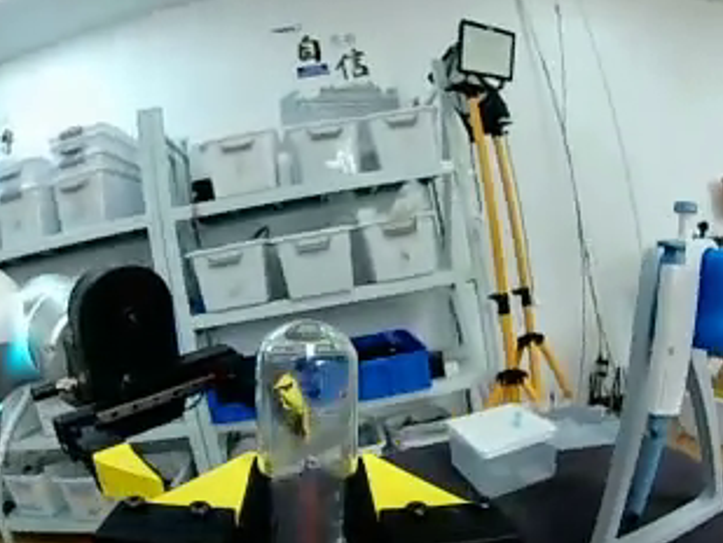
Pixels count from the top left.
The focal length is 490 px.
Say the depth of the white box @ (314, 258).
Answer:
1762 millimetres
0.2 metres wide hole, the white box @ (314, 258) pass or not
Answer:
no
